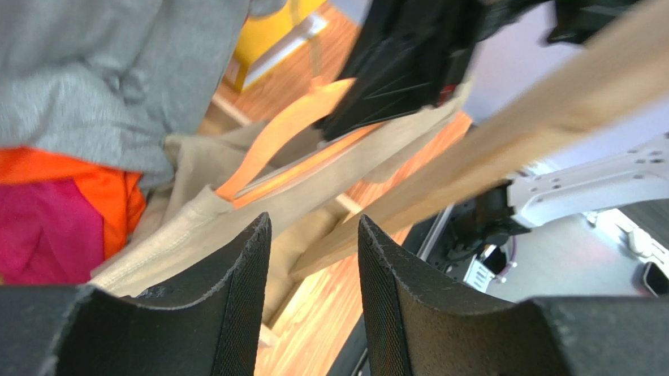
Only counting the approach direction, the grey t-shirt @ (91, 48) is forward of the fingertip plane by 279 mm.
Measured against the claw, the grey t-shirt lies left.
